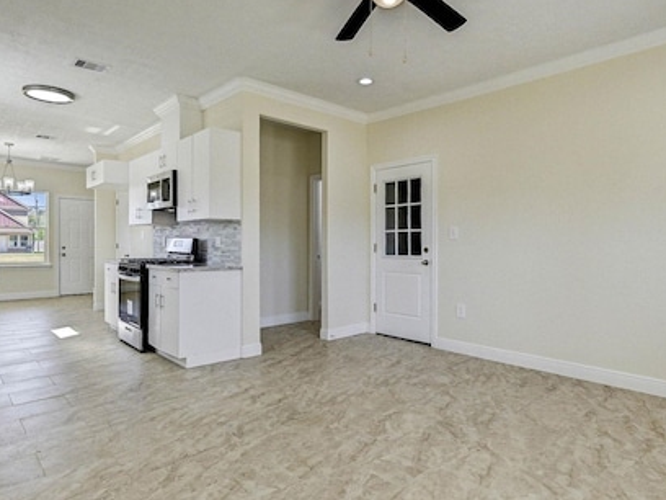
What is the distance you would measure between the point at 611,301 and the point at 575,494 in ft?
6.65

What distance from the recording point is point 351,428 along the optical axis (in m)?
2.66

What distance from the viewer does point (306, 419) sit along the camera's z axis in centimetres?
280

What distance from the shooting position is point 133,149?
272 inches

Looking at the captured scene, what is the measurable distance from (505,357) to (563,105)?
2.30m

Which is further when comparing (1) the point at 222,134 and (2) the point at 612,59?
(1) the point at 222,134

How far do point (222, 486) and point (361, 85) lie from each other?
3.73 meters

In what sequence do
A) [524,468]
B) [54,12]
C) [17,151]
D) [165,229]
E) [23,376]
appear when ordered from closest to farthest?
1. [524,468]
2. [54,12]
3. [23,376]
4. [165,229]
5. [17,151]

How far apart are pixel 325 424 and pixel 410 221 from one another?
111 inches

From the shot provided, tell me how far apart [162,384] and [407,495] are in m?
2.24

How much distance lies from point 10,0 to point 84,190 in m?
7.01

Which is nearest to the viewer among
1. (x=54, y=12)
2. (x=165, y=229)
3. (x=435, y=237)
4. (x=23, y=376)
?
(x=54, y=12)

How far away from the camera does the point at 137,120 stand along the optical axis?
18.6 feet

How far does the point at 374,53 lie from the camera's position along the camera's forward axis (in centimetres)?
367

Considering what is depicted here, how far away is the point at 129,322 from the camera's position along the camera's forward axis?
4.73 metres

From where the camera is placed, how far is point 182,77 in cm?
423

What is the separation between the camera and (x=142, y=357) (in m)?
4.26

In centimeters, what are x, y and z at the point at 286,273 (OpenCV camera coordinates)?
(-67, 34, 621)

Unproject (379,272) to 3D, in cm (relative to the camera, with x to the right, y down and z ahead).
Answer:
(56, 27, 533)

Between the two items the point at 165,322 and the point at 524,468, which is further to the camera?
the point at 165,322

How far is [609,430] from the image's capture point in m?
2.67

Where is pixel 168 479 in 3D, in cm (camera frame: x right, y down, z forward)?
(-79, 110, 207)

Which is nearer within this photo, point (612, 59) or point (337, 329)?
point (612, 59)
